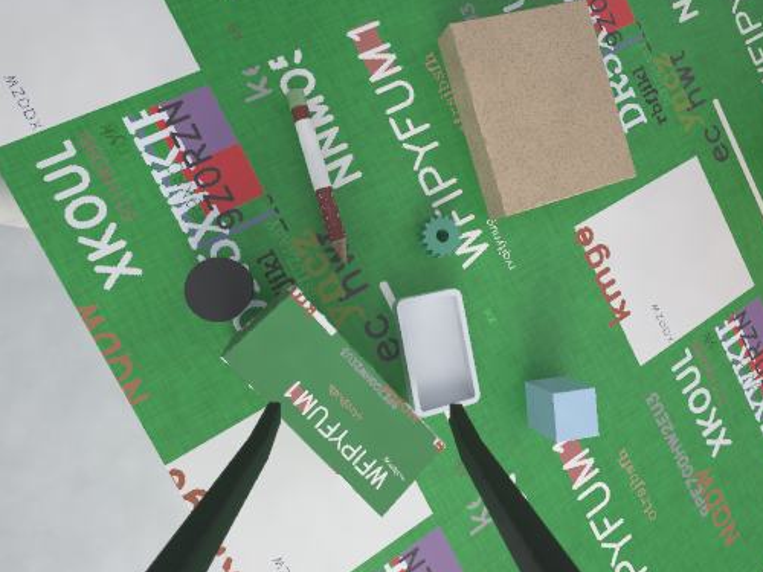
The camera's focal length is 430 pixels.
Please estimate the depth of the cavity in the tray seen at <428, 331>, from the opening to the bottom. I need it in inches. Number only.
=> 0.3
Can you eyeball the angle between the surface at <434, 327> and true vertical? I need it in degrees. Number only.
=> 90
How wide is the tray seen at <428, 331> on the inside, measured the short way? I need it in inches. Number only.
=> 1.6
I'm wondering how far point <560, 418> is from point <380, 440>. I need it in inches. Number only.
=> 5.5
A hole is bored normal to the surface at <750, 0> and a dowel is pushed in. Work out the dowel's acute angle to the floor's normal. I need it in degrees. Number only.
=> 0
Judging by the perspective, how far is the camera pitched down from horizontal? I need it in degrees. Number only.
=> 75
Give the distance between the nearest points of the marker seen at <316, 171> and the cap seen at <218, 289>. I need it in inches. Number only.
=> 2.2
